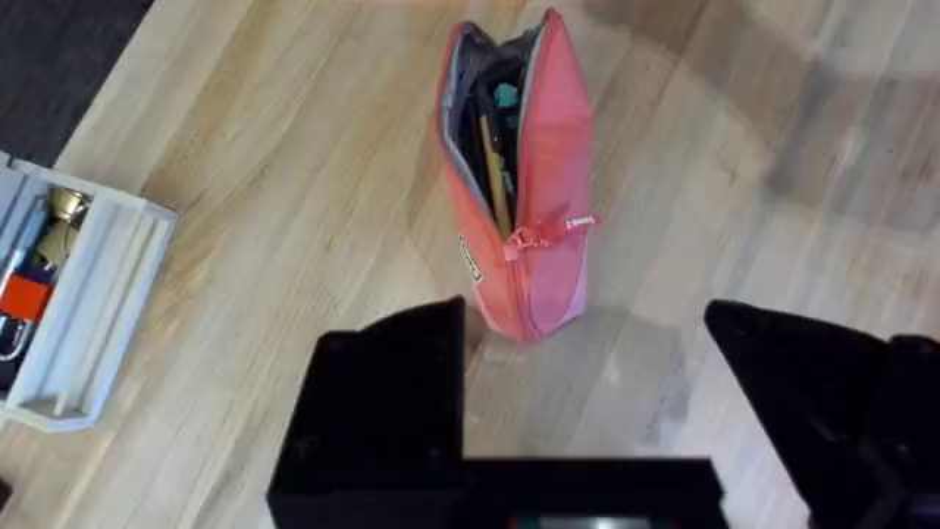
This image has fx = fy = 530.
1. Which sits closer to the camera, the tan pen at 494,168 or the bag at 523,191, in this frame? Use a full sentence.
Looking at the tan pen at 494,168 and the bag at 523,191, what sits nearer the lens is the bag.
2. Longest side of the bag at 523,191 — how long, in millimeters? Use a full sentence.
Taking its longest dimension, the bag at 523,191 measures about 219 millimeters.
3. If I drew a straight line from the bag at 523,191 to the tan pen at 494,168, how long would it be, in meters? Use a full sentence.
Taking depth into account, the bag at 523,191 and the tan pen at 494,168 are 0.062 meters apart.
